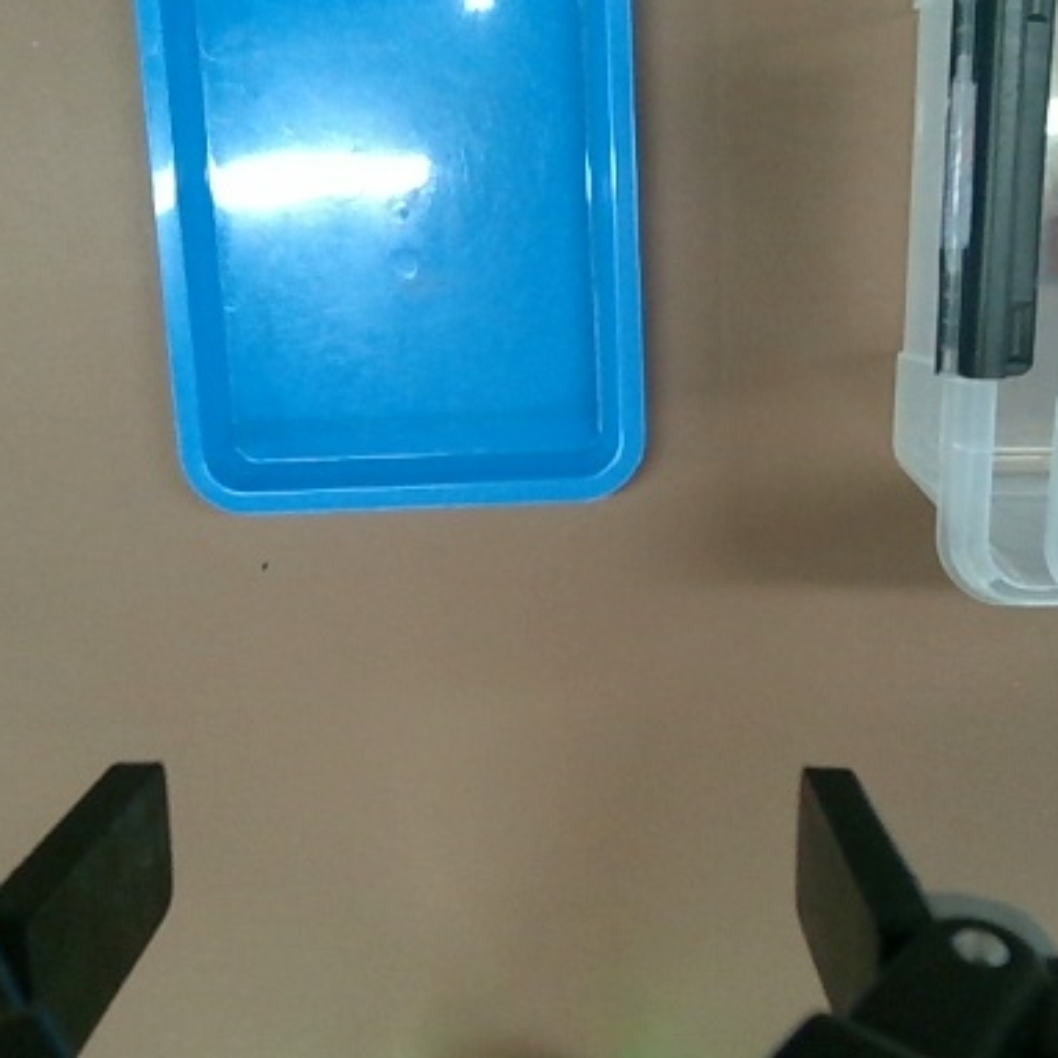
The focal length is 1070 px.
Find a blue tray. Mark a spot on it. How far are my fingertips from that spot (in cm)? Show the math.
Where the fingertips would meet: pixel (482, 831), depth ≈ 16.4 cm
Blue tray: pixel (390, 70), depth ≈ 59.8 cm
Ahead = object depth - fingertip depth = 59.8 - 16.4 = 43.4 cm
Right of the fingertips ≈ -7.9 cm
Down from the fingertips ≈ -26.1 cm
Total distance = √(ahead² + right² + down²) = √(43.4² + (-7.9)² + (-26.1)²) = 51.3 cm
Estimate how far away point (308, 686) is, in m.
0.662
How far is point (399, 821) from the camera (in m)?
0.678
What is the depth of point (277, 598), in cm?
65.3
